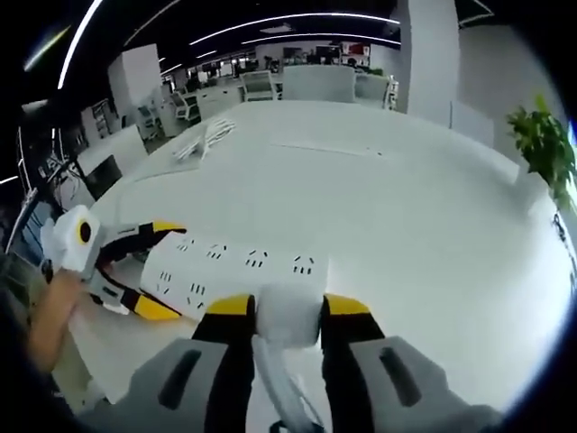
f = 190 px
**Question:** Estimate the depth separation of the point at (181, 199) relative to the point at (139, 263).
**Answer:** 9.9 cm.

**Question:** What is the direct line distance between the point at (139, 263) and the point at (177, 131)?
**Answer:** 347.5 cm.

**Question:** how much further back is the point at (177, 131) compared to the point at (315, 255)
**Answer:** 255.2 cm.

